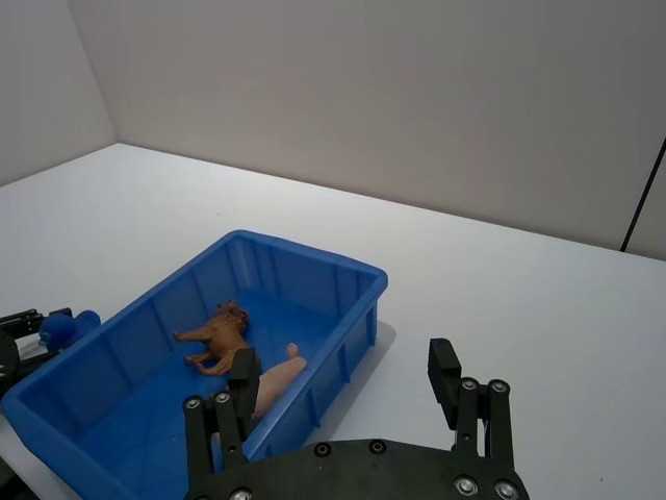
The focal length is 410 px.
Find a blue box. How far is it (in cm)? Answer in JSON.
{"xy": [313, 261], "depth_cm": 37.6}
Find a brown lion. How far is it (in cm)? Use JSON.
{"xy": [215, 335], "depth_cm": 35.6}
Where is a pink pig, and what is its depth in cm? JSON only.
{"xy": [273, 384], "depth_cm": 29.1}
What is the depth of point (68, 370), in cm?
29.6
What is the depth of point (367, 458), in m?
0.109
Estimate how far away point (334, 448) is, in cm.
11.3
